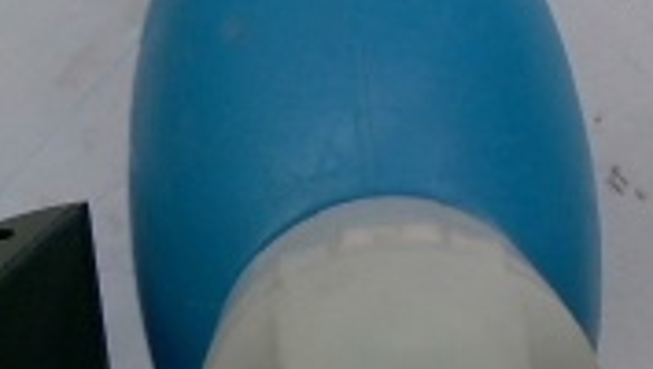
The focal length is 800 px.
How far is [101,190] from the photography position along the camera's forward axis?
0.817 ft

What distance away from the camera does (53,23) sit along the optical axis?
0.778 ft

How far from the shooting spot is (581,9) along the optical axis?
9.41 inches

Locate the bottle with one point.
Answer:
(344, 57)

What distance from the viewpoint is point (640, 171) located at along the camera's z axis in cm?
25.1

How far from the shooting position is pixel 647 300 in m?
0.262

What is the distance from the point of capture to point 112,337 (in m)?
0.259

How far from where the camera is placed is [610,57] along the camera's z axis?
0.795ft

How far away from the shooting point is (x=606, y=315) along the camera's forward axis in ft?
0.862
